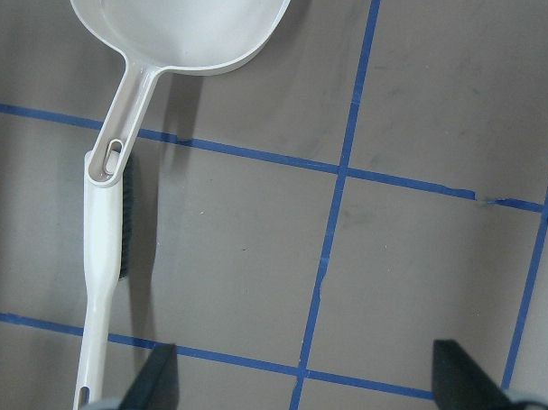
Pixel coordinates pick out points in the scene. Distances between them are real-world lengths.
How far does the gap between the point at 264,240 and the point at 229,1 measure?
26.8 cm

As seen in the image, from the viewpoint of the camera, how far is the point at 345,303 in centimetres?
48.0

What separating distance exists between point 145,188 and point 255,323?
0.649 ft

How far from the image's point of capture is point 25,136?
46.8 centimetres

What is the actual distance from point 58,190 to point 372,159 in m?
0.356

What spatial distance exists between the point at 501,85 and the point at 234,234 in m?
0.342

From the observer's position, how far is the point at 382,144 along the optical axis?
46.6 centimetres

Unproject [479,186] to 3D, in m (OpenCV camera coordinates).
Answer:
(0.232, -0.020, 0.468)

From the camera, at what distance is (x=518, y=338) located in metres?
0.482

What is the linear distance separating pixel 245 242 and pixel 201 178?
0.287 feet

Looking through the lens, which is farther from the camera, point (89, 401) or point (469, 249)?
point (469, 249)

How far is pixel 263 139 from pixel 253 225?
98 mm

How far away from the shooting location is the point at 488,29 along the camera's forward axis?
0.454m

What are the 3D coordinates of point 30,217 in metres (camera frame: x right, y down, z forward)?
(-0.278, 0.014, 0.476)

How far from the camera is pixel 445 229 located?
0.473 metres

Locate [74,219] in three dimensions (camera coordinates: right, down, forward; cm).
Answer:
(-22.7, 1.6, 47.6)

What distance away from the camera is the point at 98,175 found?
0.410m

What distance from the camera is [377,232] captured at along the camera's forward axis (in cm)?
47.4

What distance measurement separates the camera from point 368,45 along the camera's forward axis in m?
0.457

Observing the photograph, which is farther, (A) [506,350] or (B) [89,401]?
(A) [506,350]
